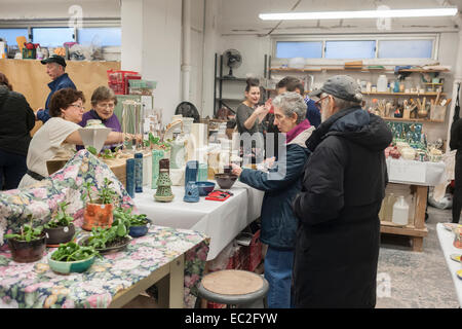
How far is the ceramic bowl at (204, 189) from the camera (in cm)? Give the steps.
Edge pixels: (196, 184), (215, 184)
Actual span ≈ 12.3 cm
Apparent span = 215 − 196 = 19 px
Focal length ≈ 410 px
Depth = focal length × actual span ÷ apparent span = 410 × 12.3 ÷ 19 = 265.4 cm
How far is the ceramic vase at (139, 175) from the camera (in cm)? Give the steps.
Edge pixels: (138, 152), (138, 192)
Actual span ≈ 25.9 cm
Apparent span = 192 − 152 = 40 px
Depth = focal length × actual span ÷ apparent span = 410 × 25.9 ÷ 40 = 265.5 cm
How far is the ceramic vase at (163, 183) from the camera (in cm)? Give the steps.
Edge pixels: (164, 158), (163, 202)
Actual span ≈ 26.3 cm
Apparent span = √((164 − 163)² + (202 − 158)²) = 44 px
Depth = focal length × actual span ÷ apparent span = 410 × 26.3 ÷ 44 = 245.1 cm
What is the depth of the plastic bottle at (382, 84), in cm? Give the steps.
Edge pixels: (382, 74), (382, 92)
Actual span ≈ 33.6 cm
Apparent span = 92 − 74 = 18 px
Depth = focal length × actual span ÷ apparent span = 410 × 33.6 ÷ 18 = 765.3 cm
